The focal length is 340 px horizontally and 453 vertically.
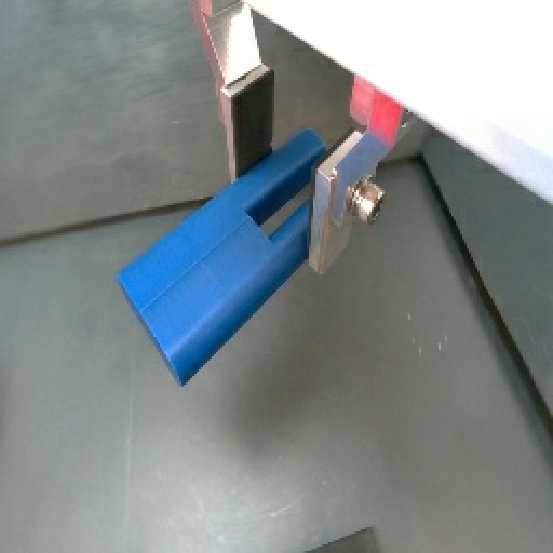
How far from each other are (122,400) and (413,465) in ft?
0.607

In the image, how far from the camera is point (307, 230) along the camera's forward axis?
127 mm

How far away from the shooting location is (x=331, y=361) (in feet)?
0.739

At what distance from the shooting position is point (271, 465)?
199 mm

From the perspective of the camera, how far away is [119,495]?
0.197m

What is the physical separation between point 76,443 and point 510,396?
27.4 centimetres

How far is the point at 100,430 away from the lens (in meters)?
0.215

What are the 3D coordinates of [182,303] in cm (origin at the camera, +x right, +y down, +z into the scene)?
(-3.0, 0.7, 11.5)

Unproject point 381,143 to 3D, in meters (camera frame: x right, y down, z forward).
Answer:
(0.036, -0.032, 0.109)

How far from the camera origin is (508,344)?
222 millimetres

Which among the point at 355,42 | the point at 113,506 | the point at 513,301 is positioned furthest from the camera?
the point at 513,301

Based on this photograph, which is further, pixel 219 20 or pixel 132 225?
pixel 132 225

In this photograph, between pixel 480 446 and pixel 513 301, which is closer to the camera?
pixel 480 446

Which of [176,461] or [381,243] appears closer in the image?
[176,461]

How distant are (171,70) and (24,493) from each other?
243 millimetres

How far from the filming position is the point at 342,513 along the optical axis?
18.6 centimetres

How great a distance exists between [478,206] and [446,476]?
146 millimetres

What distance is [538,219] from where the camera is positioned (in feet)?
0.709

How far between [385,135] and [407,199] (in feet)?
0.645

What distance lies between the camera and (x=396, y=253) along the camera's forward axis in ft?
0.855

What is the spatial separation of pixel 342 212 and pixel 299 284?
13.8 cm

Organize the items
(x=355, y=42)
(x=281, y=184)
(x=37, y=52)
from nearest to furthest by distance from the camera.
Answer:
1. (x=355, y=42)
2. (x=281, y=184)
3. (x=37, y=52)

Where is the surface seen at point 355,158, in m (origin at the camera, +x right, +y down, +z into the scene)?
(0.028, -0.029, 0.109)
